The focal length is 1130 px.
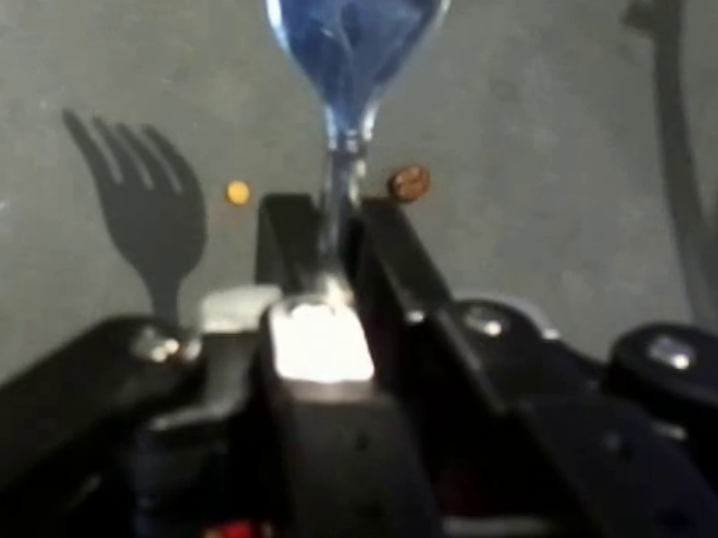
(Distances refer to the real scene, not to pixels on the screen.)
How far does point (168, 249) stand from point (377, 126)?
0.230ft

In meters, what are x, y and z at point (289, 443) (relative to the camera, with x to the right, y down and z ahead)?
(-0.006, 0.015, 0.100)

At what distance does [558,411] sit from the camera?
0.11 m

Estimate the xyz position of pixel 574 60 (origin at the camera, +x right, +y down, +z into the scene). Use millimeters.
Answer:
(60, -60, 338)

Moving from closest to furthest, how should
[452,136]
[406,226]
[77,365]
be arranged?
1. [77,365]
2. [406,226]
3. [452,136]

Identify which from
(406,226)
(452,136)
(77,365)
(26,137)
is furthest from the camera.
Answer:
(452,136)

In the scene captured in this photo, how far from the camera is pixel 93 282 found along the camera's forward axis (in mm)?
239

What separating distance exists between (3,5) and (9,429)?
158 millimetres

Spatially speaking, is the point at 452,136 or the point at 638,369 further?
the point at 452,136

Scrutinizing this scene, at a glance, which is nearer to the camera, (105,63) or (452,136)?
(105,63)

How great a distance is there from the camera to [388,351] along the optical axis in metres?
0.14

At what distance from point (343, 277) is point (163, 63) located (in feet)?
0.42

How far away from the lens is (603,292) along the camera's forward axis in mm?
328

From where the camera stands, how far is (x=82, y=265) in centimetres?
23.8

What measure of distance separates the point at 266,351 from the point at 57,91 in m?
0.14

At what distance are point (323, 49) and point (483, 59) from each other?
169 mm

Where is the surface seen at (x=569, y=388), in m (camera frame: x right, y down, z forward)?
(0.020, 0.011, 0.119)

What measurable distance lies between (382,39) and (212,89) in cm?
11.6

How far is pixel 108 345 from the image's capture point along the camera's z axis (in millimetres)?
118

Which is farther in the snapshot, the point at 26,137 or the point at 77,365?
the point at 26,137

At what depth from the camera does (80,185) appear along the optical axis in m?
0.24

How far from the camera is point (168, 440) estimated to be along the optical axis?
0.389 ft

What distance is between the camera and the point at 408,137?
298 millimetres
